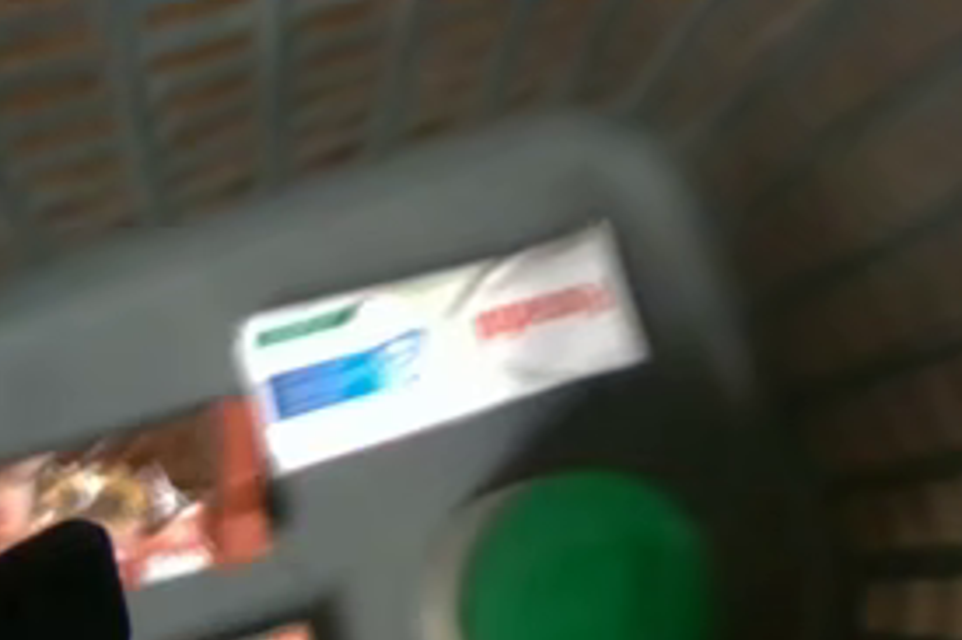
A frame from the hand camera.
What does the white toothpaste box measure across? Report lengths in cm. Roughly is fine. 5
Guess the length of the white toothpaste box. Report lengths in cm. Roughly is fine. 13
